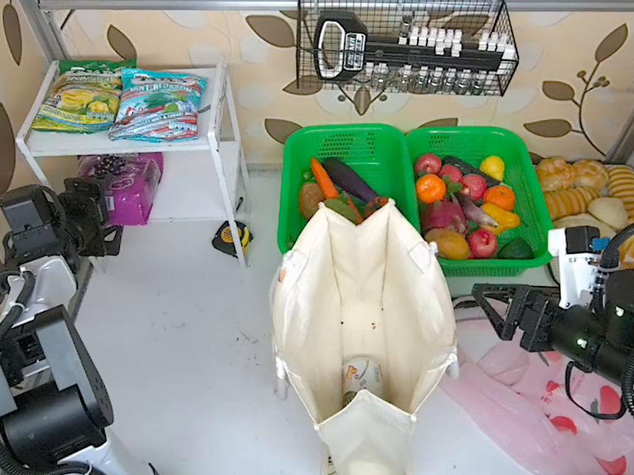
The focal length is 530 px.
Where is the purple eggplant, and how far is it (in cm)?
(342, 173), 116.0 cm
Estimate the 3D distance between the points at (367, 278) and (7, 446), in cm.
56.2
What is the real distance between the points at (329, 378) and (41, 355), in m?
0.48
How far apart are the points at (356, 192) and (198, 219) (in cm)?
35.6
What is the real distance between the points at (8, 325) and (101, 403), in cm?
11.4
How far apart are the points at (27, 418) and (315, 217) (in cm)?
42.8
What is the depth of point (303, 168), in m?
1.18
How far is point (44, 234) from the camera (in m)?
0.71
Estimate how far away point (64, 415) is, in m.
0.48
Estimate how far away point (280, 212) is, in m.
1.02
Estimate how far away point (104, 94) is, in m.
0.83
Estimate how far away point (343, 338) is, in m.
0.95
